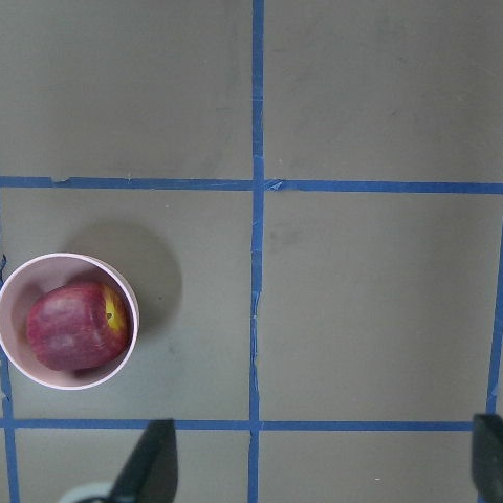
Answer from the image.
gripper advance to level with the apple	22.6 centimetres.
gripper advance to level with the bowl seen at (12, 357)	24.3 centimetres.
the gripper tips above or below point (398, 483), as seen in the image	Above.
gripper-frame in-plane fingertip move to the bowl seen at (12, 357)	24.5 centimetres to the left / 5.7 centimetres down.
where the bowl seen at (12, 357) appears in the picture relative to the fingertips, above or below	Above.
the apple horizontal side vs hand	Left.
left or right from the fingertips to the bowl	Left.
